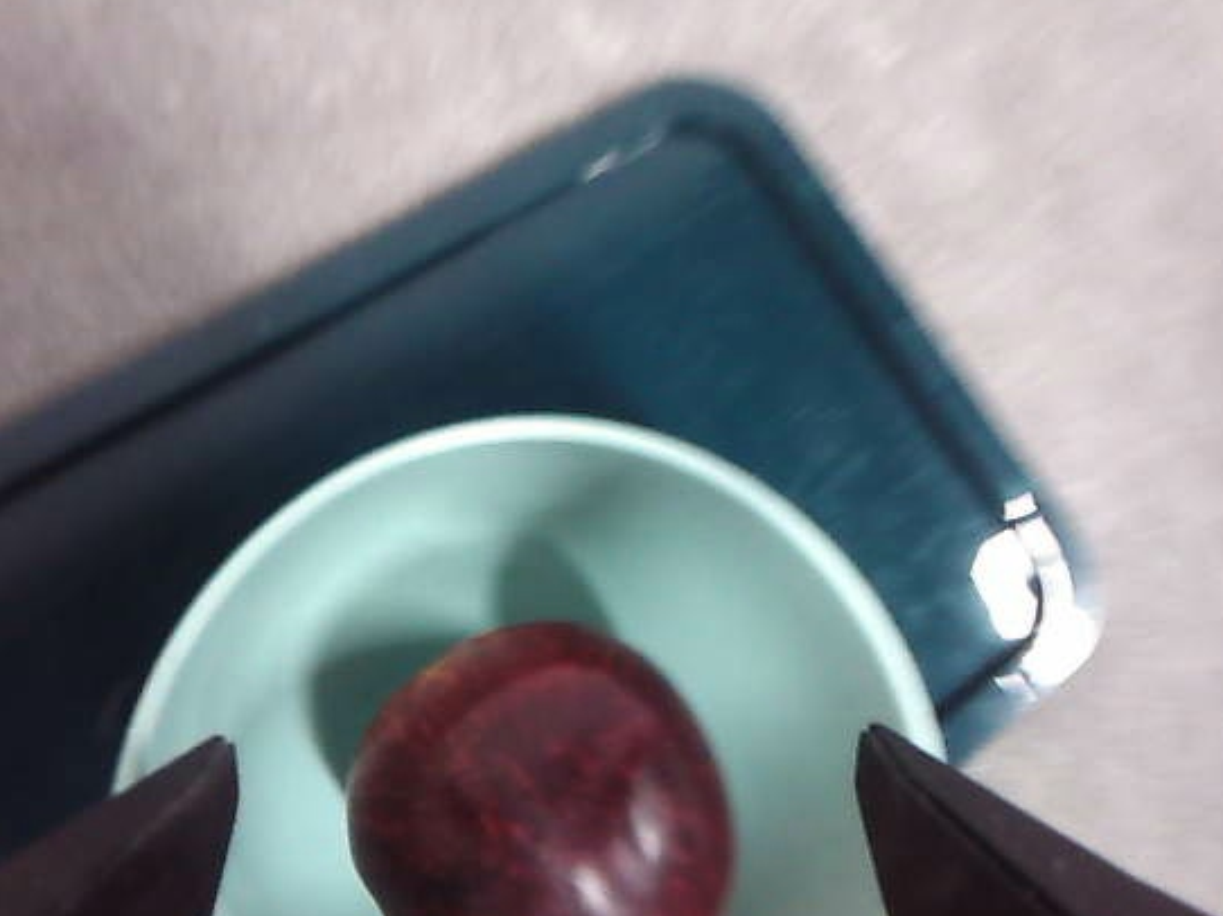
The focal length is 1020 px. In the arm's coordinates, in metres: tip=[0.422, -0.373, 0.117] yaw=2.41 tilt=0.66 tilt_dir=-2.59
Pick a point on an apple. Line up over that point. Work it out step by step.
Apple: at (542, 844)
Going straight down, the gripper lands at: (520, 766)
Offset right in the image ≈ 0.003 m
Offset up in the image ≈ -0.011 m
Image right, in the arm's axes = (cos(yaw), sin(yaw)) = (cos(2.41), sin(2.41)) = (-0.744, 0.668)
Image up, in the arm's axes = (-sin(yaw), cos(yaw)) = (-0.668, -0.744)
Move = offset right × image right + offset up × image up = 0.003 × (-0.744, 0.668) + (-0.011) × (-0.668, -0.744) = (0.005, 0.010) m
Target = tip + move = (0.422, -0.373) + (0.005, 0.010) = (0.427, -0.363) m
Length of the move = √(0.005² + 0.010²) = 0.011 m
Lined up to begin with (within 0.02 m)? 0.011 < 0.02, so yes
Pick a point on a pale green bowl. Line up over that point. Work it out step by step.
Pale green bowl: at (468, 529)
Going straight down, the gripper lands at: (520, 766)
Offset right in the image ≈ -0.003 m
Offset up in the image ≈ 0.045 m
Image right, in the arm's axes = (cos(yaw), sin(yaw)) = (cos(2.41), sin(2.41)) = (-0.744, 0.668)
Image up, in the arm's axes = (-sin(yaw), cos(yaw)) = (-0.668, -0.744)
Move = offset right × image right + offset up × image up = -0.003 × (-0.744, 0.668) + 0.045 × (-0.668, -0.744) = (-0.028, -0.035) m
Target = tip + move = (0.422, -0.373) + (-0.028, -0.035) = (0.394, -0.408) m
Length of the move = √((-0.028)² + (-0.035)²) = 0.045 m
Lined up to begin with (within 0.02 m)? 0.045 ≥ 0.02, so no
